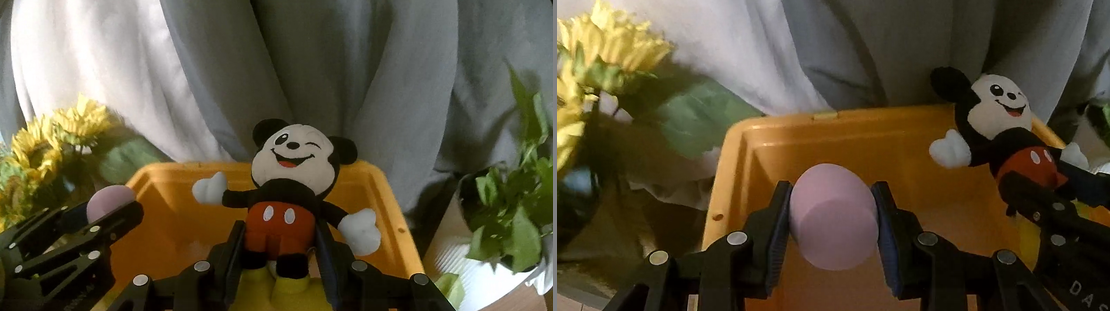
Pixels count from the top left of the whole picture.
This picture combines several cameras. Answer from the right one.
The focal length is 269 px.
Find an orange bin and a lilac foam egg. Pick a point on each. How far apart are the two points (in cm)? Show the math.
Orange bin: at (878, 138), depth ≈ 22.2 cm
Lilac foam egg: at (832, 216), depth ≈ 9.1 cm
Offset in the image plane ≈ 4.3 cm
Depth offset = 22.2 - 9.1 = 13.1 cm
Distance = √(offset in the image plane² + depth offset²) = √(4.3² + 13.1²) = 13.8 cm
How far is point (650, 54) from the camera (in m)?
0.129
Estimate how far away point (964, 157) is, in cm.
13.9
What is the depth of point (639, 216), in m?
0.148
